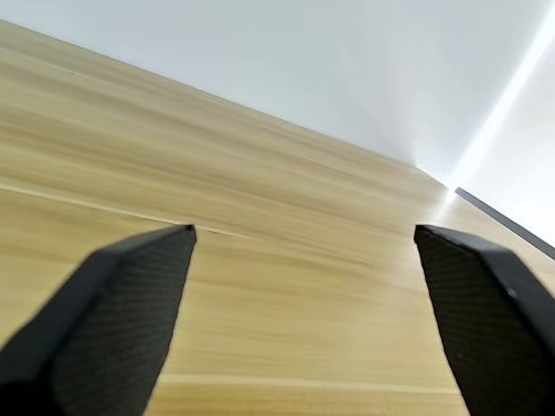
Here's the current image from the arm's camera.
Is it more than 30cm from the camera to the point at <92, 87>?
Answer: yes
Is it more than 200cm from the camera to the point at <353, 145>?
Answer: no
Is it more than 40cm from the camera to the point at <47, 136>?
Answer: no
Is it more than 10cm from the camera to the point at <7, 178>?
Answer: yes
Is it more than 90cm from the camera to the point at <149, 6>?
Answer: no
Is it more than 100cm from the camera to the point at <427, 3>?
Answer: no
